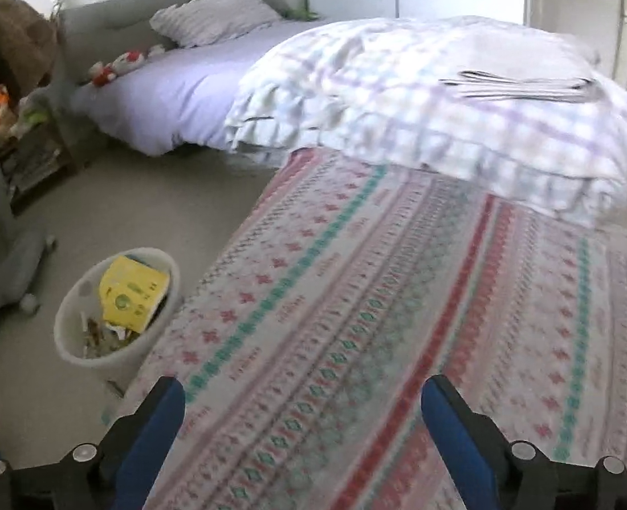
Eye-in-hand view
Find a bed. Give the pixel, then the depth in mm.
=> (358,371), 282 millimeters
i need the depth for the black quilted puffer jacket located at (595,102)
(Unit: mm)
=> can't see any black quilted puffer jacket
